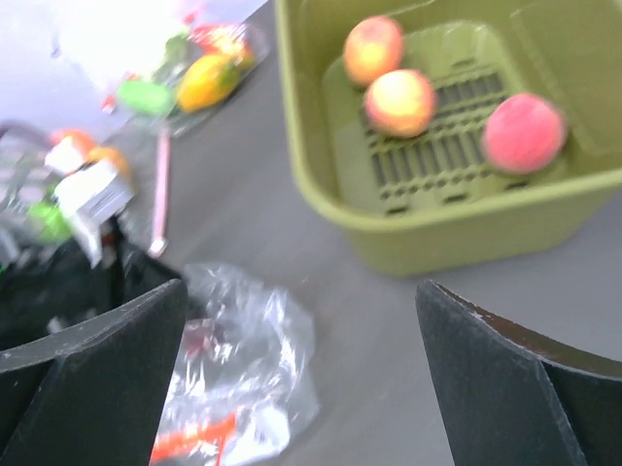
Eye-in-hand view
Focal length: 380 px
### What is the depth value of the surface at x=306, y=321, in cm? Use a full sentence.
The distance from the camera to the surface at x=306, y=321 is 41.6 cm.

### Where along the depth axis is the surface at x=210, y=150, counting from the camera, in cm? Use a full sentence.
Along the camera's viewing axis, the surface at x=210, y=150 is 56.3 cm out.

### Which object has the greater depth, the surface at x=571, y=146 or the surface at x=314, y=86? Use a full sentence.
Measured from the camera, the farther of the surface at x=571, y=146 and the surface at x=314, y=86 is the surface at x=314, y=86.

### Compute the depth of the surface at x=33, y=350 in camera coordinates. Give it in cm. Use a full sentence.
Relative to the camera, the surface at x=33, y=350 sits at a depth of 8.0 cm.

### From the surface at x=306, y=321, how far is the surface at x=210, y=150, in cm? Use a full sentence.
A straight line from the surface at x=306, y=321 to the surface at x=210, y=150 would be 30.1 cm long.

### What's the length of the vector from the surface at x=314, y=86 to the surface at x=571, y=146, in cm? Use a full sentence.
The 3D distance between the surface at x=314, y=86 and the surface at x=571, y=146 comes to 29.7 cm.

